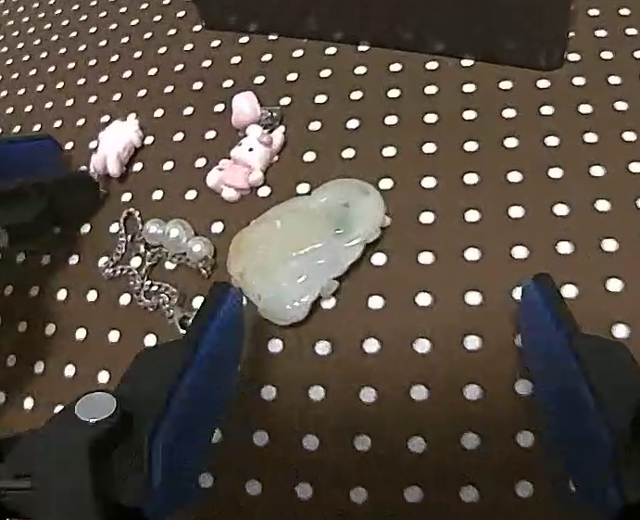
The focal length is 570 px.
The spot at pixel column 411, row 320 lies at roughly 13.7 cm from the camera.
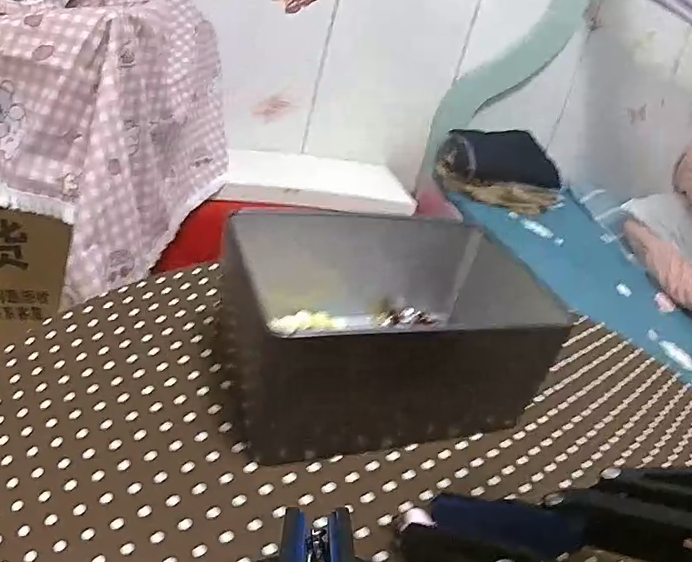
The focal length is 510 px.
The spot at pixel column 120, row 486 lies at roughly 17.3 cm from the camera.
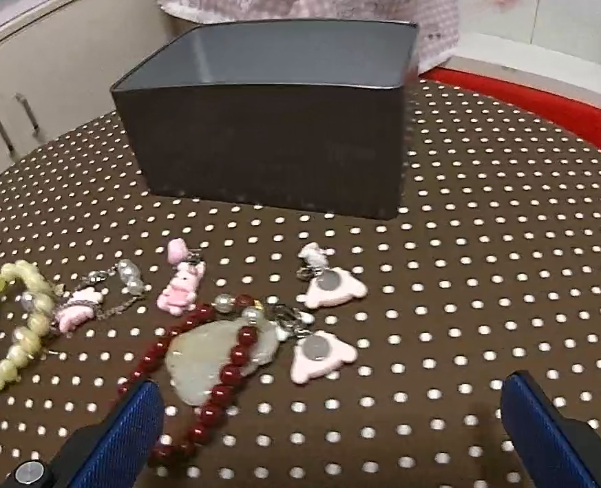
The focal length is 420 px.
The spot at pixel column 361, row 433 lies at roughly 13.1 cm from the camera.
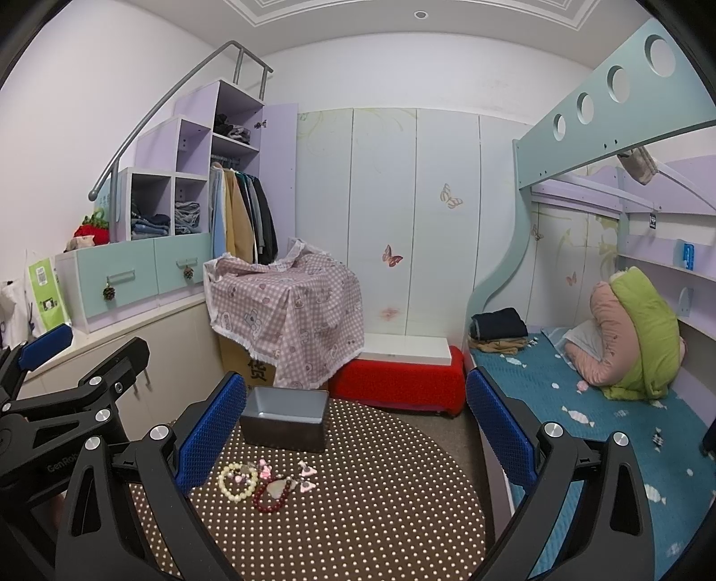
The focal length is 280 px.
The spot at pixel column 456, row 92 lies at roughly 132.0 cm from the camera.
